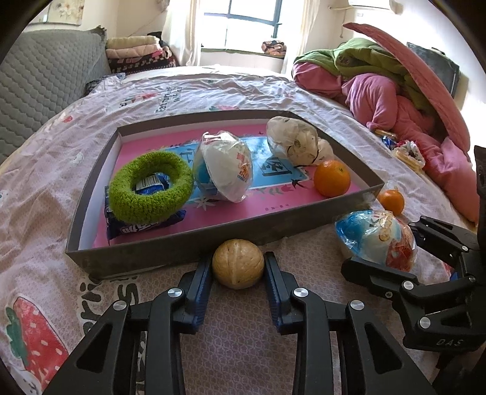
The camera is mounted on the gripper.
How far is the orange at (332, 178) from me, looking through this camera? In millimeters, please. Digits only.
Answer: 165
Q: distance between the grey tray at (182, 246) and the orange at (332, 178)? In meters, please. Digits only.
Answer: 0.15
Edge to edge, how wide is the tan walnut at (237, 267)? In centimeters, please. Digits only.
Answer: 3
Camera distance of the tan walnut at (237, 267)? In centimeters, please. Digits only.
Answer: 10
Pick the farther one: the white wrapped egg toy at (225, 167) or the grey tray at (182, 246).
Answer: white wrapped egg toy
